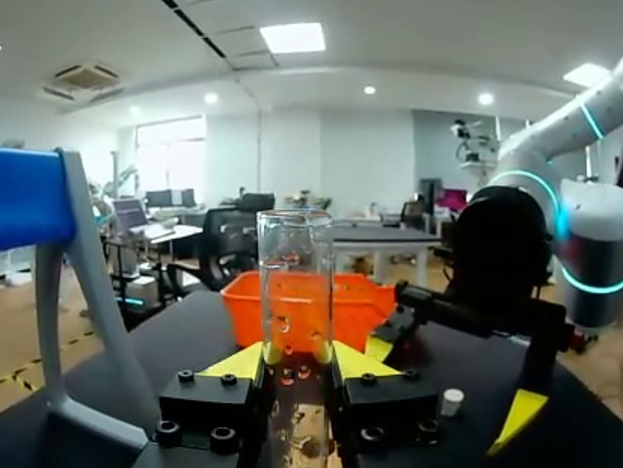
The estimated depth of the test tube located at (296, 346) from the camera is 9cm.
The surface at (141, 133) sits 542cm from the camera.
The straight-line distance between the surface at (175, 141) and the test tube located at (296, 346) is 611cm.
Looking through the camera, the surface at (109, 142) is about 495cm away.
